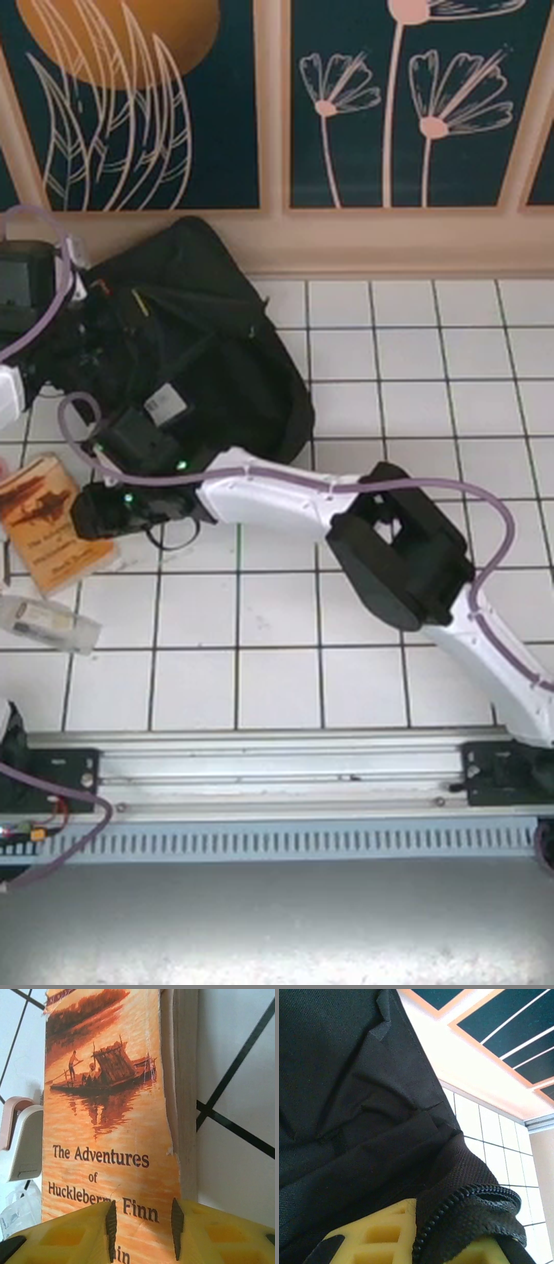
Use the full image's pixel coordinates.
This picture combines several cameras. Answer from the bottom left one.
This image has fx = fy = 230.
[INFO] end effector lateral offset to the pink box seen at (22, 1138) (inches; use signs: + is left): 3.4
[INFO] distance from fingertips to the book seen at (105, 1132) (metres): 0.046
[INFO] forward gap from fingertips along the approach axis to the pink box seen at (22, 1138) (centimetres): 7.4
